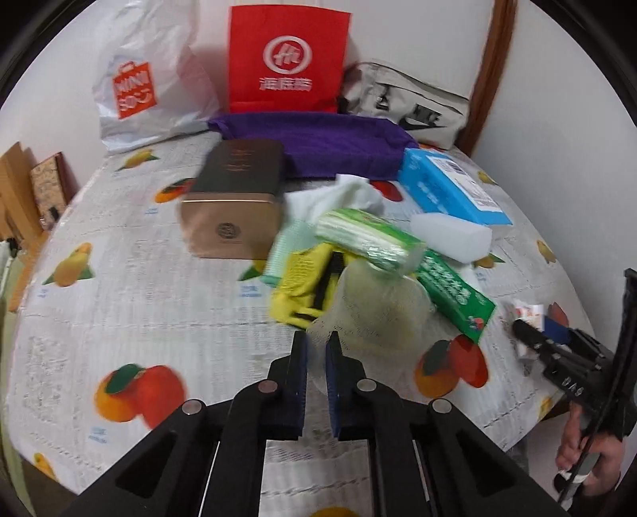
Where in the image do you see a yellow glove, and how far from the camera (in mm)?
(303, 282), 161 mm

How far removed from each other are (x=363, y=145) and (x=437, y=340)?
355mm

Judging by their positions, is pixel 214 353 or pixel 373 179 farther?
pixel 373 179

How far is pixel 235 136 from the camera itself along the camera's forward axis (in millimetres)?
351

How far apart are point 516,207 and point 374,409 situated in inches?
23.24

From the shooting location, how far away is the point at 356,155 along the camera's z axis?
286 mm

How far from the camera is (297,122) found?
0.400 meters

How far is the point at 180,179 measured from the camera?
27.5 centimetres

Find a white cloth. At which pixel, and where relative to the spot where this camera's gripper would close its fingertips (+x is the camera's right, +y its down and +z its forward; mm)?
[335, 195], offset (17, -102, 64)

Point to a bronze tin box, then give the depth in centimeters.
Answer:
[235,199], 16.2 centimeters

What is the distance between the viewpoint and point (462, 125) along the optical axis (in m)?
0.464

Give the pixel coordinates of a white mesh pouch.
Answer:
[378,314]

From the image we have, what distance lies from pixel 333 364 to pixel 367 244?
8.7 cm

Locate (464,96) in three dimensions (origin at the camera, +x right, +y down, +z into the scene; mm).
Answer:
(394, -473, 415)

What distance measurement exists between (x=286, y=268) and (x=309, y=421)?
106mm

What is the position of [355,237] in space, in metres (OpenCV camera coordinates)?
(0.027, -0.026, 0.159)

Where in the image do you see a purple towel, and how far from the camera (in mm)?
[319,143], 370 mm

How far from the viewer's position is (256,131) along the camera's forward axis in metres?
0.376

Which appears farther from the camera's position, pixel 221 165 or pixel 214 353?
pixel 221 165

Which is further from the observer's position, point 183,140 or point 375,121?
point 375,121

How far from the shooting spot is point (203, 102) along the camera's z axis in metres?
0.336

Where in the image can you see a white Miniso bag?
(139,80)

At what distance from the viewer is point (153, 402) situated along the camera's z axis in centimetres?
12.4
